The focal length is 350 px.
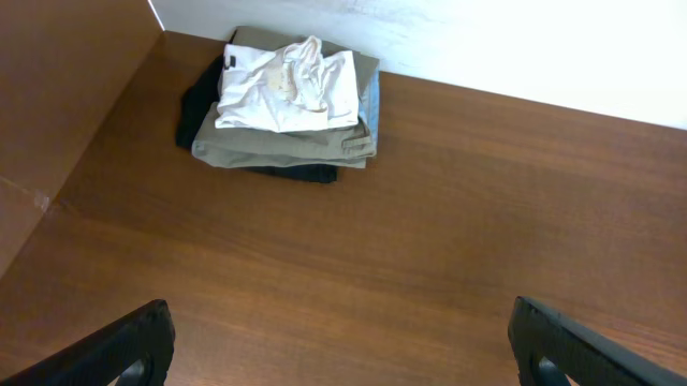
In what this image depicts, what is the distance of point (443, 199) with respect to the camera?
1.907 ft

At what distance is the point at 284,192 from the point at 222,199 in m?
0.102

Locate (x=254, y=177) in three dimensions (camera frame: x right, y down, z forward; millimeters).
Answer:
(-152, -28, 589)

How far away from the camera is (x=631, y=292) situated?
20.55 inches

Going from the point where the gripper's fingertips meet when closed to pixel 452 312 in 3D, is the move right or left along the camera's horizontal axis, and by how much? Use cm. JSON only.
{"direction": "right", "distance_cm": 15.7}

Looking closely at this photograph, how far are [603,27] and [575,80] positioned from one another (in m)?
0.110

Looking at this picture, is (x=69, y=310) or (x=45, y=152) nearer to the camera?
(x=69, y=310)

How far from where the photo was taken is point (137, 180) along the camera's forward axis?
0.581 metres

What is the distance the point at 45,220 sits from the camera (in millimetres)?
547

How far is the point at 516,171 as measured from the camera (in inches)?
23.95

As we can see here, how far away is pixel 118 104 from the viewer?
649 mm

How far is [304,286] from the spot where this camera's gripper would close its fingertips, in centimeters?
43.5

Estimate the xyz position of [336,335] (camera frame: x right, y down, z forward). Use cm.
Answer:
(-1.2, 19.8, 48.7)

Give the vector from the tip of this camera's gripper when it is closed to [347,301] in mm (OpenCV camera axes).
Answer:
(4, 123, 411)

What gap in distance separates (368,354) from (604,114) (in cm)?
63.1

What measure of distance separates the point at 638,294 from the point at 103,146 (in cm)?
90.4

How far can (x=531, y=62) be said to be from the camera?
607mm

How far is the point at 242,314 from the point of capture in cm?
49.4

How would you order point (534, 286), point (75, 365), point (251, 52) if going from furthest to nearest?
point (251, 52) > point (534, 286) > point (75, 365)

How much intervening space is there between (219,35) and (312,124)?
0.343 metres

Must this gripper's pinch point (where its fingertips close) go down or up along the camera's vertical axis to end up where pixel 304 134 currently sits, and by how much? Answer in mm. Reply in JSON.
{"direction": "up", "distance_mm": 130}

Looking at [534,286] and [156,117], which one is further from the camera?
[156,117]

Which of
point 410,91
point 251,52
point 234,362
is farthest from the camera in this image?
point 410,91

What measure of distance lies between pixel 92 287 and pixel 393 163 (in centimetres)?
50.2

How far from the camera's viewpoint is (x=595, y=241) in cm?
55.6

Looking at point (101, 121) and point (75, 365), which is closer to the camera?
point (75, 365)

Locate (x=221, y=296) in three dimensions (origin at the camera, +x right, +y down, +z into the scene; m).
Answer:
(-0.179, 0.149, 0.505)
